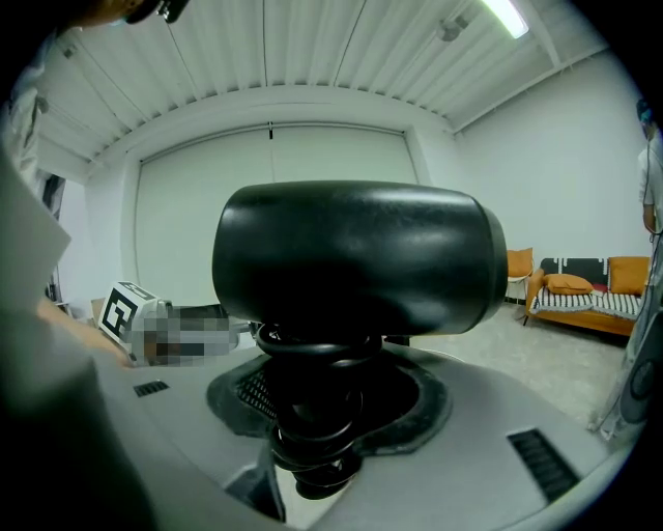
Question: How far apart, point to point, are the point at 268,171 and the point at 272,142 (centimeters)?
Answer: 37.0 centimeters

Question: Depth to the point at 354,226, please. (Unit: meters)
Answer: Looks like 0.058 meters.

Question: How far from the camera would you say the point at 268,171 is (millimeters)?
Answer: Estimated at 1387 millimeters.

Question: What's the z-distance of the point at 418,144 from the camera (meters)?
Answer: About 1.592 meters.

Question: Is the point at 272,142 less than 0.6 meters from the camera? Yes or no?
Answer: No

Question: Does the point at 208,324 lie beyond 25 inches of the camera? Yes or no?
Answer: Yes

